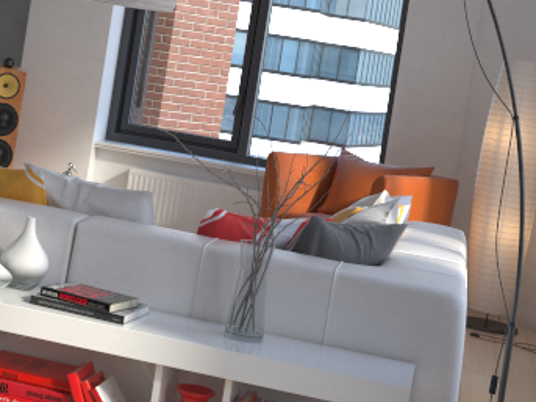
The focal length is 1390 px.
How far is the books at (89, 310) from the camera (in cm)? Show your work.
Edges: (29, 300), (148, 313)
Actual size ≈ 36.2 cm
Apparent size = √((148 - 29)² + (313 - 300)²) = 120 px
Distance from the camera = focal length · actual size / apparent size = 1390 · 36.2 / 120 = 419.3 cm
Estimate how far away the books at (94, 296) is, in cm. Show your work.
Edges: (43, 286), (134, 307)
Actual size ≈ 28.1 cm
Apparent size = √((134 - 43)² + (307 - 286)²) = 93 px
Distance from the camera = focal length · actual size / apparent size = 1390 · 28.1 / 93 = 420.0 cm
